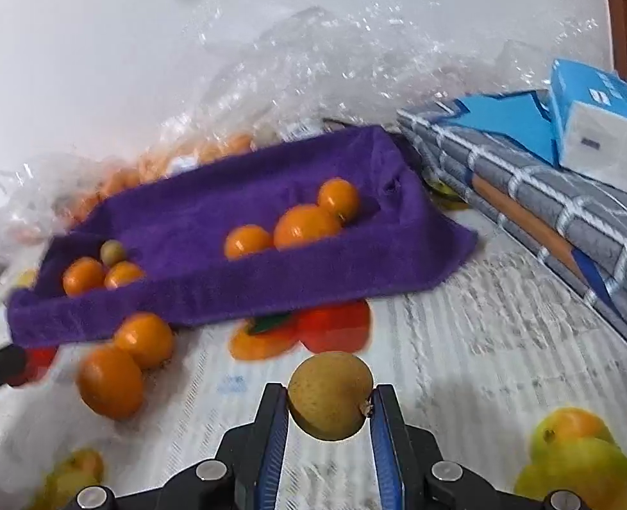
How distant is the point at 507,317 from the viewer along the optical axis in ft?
0.614

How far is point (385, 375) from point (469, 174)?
0.160 metres

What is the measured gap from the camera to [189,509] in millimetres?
61

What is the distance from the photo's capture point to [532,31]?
0.427 m

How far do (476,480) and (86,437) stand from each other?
217mm

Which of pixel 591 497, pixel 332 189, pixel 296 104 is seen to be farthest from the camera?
pixel 296 104

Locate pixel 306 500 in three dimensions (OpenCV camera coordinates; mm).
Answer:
(-4, 97, 135)

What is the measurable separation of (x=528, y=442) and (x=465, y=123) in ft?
0.841

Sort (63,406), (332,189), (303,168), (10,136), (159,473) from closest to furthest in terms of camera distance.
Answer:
(159,473) → (63,406) → (332,189) → (303,168) → (10,136)

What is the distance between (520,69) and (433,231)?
0.357 m

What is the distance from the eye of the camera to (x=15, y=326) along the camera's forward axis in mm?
267

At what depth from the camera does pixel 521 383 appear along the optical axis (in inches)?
6.04

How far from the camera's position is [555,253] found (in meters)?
0.191

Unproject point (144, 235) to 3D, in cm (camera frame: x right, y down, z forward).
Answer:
(-17.4, -2.3, 38.1)

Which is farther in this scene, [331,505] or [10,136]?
[10,136]

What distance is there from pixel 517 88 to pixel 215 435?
48.1 cm

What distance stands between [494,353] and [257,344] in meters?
0.129

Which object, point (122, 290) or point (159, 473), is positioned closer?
point (159, 473)

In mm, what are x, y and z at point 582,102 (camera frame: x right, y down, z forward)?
(181, -110, 210)

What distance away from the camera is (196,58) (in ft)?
1.607

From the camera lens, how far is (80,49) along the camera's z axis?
47.4cm

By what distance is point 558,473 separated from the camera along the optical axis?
113 mm

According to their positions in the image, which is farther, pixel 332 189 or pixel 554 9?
pixel 554 9
